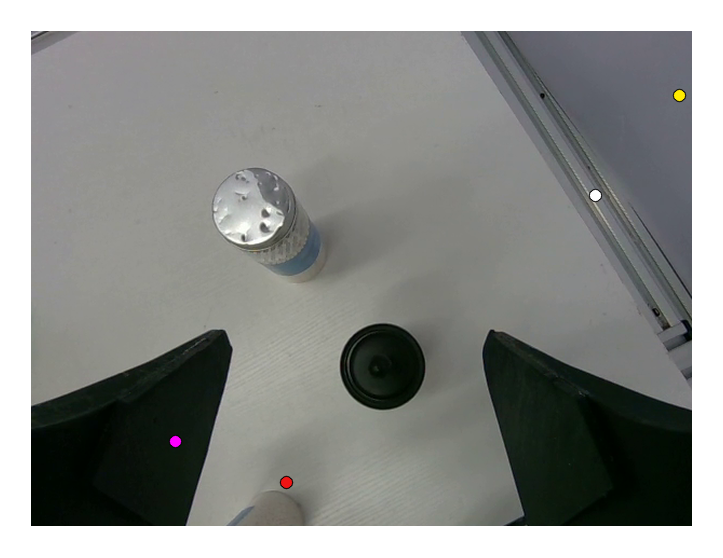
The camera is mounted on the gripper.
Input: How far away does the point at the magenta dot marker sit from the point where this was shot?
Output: Approx. 10.6 cm.
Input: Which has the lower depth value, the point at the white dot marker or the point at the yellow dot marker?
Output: The point at the yellow dot marker.
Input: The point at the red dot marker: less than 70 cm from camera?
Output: Yes.
